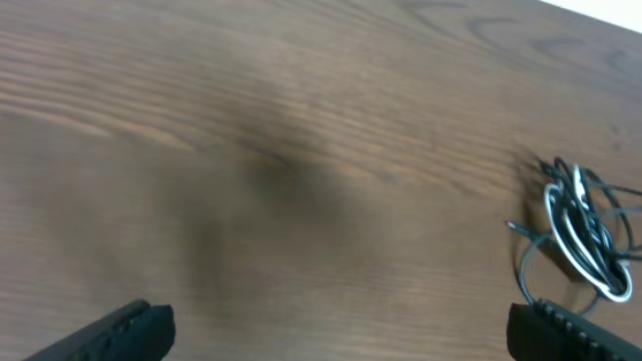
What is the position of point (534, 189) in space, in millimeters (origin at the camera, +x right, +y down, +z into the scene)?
(229, 9, 386)

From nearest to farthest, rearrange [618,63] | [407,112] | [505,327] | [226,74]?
1. [505,327]
2. [226,74]
3. [407,112]
4. [618,63]

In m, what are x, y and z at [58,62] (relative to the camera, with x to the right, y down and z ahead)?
(-0.222, -0.100, 0.327)

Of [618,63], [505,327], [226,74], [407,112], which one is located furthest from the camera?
[618,63]

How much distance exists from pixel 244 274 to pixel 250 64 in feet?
0.662

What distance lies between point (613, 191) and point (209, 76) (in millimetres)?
460

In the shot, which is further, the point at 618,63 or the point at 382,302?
the point at 618,63

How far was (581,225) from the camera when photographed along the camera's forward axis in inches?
12.30

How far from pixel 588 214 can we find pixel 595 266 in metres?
0.047

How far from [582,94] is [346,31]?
12.76 inches

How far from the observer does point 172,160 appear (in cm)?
31.4

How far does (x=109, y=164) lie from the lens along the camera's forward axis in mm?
301

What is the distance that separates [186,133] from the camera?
12.83 inches

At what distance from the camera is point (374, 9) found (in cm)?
44.3

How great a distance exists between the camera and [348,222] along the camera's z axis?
324 mm

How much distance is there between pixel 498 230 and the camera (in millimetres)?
355

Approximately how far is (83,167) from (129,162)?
0.032 metres

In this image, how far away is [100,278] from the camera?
26.7cm

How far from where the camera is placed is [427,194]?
0.354 m

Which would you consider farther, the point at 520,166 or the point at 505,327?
the point at 520,166

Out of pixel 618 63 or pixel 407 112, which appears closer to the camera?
pixel 407 112

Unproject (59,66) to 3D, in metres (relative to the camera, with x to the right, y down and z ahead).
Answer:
(-0.220, -0.097, 0.326)

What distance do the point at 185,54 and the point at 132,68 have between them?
1.88 inches
